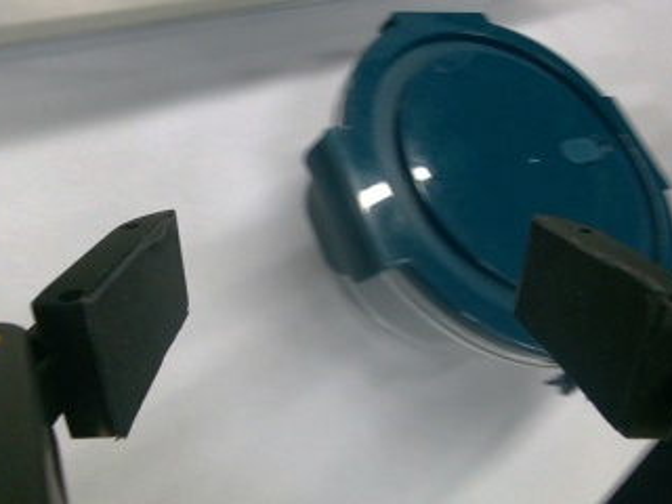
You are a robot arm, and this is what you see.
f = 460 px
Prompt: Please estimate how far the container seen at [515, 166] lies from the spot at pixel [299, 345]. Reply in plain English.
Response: Going straight from the container seen at [515, 166] to the spot at pixel [299, 345] covers 10.7 centimeters.

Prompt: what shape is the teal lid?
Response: round, with clip tabs

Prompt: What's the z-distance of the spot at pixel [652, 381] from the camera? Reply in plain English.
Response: From where the picture was taken, the spot at pixel [652, 381] is about 7.5 centimeters away.

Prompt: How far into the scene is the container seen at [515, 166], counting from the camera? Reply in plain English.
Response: The z-distance from the camera to the container seen at [515, 166] is 16.9 centimeters.

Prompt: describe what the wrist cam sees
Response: A round clear container with a dark teal clip-on lid sits on a white surface, with two black gripper fingers in the foreground.

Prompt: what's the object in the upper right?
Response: a lidded food container

